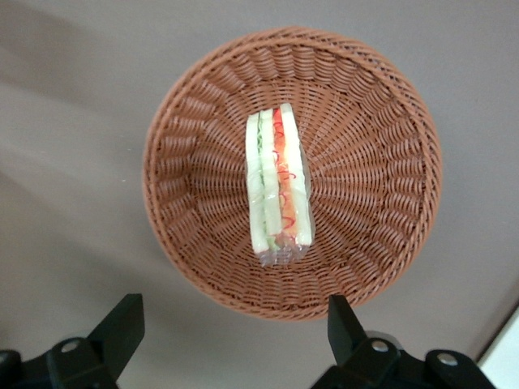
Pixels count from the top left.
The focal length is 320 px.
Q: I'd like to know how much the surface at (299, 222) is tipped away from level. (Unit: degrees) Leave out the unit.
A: 35
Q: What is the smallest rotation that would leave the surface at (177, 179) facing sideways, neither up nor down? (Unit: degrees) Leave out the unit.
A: 28
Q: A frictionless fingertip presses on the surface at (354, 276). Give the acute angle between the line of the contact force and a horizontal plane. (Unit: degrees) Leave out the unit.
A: 30
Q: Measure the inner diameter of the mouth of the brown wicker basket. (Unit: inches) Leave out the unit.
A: 10.7
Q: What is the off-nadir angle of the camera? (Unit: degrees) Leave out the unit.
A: 14
